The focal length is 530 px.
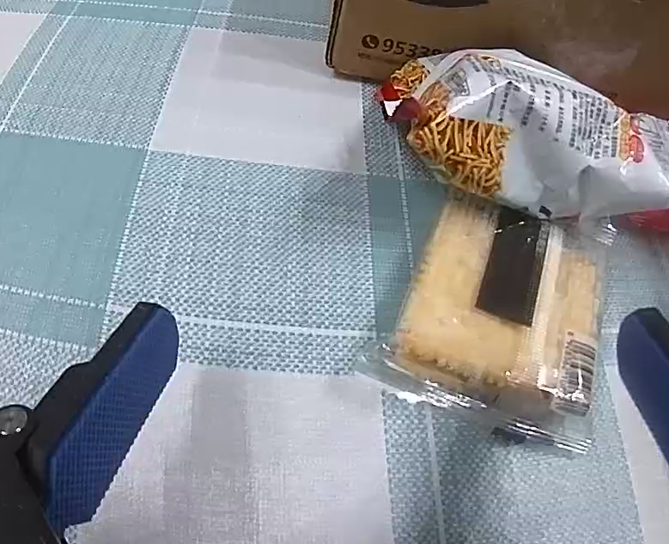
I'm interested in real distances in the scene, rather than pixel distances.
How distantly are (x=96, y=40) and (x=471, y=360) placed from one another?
0.23 m

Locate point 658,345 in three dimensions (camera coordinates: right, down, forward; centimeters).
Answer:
(6.1, 1.7, 8.8)

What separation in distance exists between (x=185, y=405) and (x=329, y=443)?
0.04 m

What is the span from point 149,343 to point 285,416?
65 millimetres

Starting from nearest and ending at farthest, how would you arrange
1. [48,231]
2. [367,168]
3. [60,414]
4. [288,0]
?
[60,414] → [48,231] → [367,168] → [288,0]

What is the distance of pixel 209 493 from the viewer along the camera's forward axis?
0.463 ft

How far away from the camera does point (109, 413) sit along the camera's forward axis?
86mm

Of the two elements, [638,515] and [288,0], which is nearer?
[638,515]

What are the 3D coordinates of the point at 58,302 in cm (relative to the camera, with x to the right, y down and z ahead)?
(-9.3, 1.4, 16.1)

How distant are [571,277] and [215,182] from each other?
13.6 cm

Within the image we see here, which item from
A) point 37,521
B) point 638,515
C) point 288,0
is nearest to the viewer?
point 37,521

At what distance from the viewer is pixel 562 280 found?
0.571ft

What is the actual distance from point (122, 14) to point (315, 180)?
0.490 feet

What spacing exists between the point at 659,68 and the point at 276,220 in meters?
0.20

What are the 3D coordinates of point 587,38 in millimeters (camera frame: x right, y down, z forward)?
(114, -102, 200)

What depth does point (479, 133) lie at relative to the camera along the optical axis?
16.0 cm

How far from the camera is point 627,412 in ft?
0.56

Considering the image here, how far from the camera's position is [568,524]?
0.15m

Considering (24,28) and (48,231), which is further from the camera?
(24,28)

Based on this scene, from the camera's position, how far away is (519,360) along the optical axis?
0.512ft

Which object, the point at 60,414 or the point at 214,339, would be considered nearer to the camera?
the point at 60,414

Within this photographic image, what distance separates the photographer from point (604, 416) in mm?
169

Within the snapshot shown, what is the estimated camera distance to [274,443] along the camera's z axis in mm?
152
